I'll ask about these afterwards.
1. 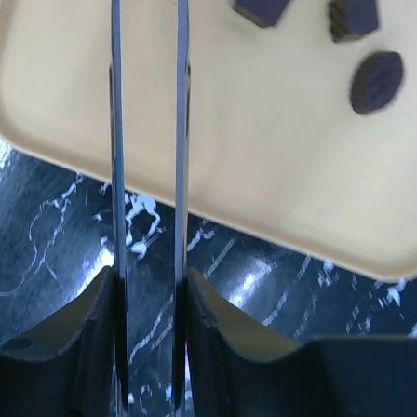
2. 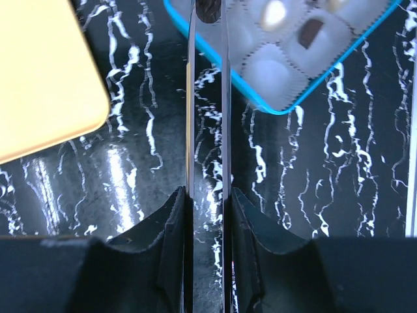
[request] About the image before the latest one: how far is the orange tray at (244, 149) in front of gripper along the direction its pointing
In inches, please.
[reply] 4.0 inches
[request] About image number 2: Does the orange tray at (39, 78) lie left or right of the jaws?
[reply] Left
